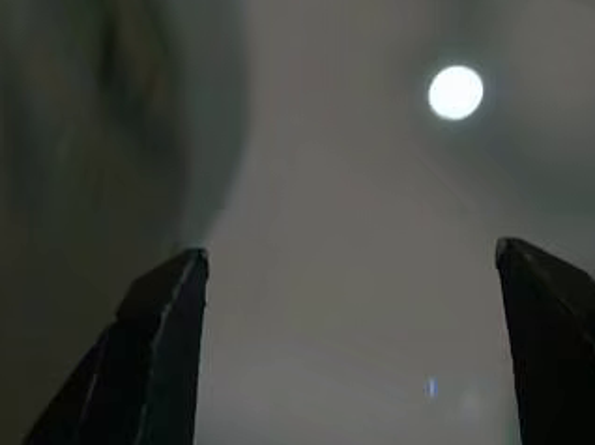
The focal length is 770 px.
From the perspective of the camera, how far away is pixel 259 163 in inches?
28.04

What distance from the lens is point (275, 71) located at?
73.1 cm

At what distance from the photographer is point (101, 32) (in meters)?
0.43

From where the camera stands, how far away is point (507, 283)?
0.11 metres

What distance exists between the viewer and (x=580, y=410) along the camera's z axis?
0.08 meters
